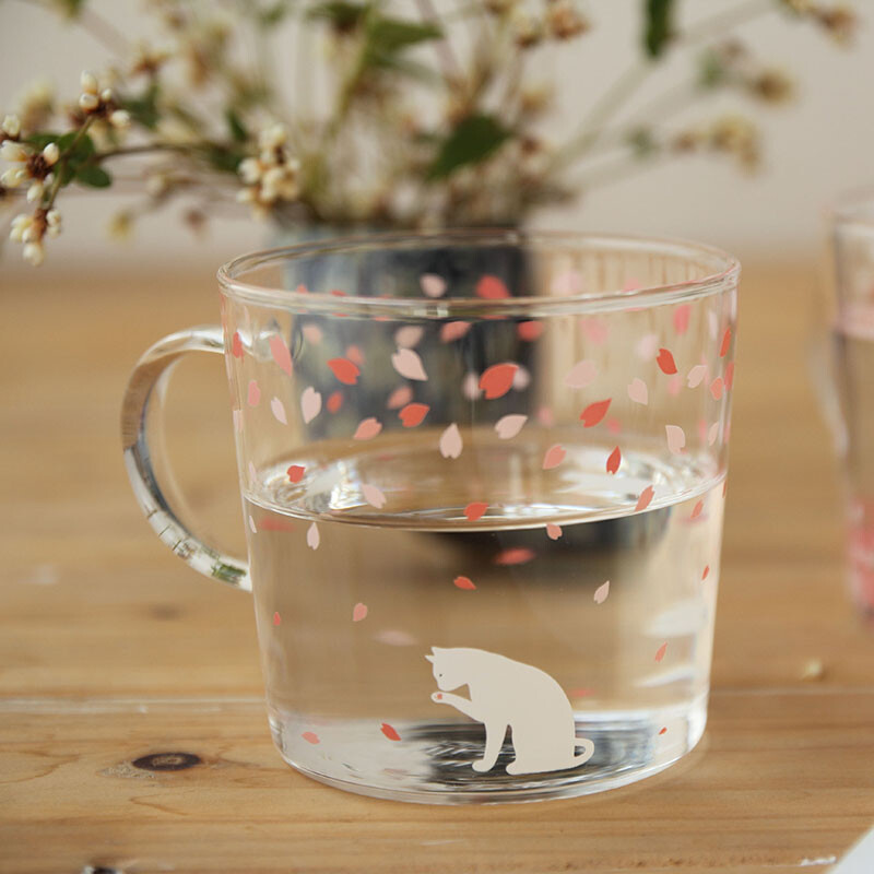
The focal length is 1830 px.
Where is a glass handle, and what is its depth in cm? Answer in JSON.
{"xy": [143, 453], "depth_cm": 34.0}
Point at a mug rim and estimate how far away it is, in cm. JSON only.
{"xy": [479, 306], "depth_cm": 29.2}
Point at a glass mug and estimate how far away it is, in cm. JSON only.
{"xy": [472, 502], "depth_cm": 30.9}
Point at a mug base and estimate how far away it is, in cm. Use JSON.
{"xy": [460, 747], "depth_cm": 30.5}
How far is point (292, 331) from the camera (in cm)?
30.2
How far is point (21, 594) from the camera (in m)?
0.413
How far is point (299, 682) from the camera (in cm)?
31.4
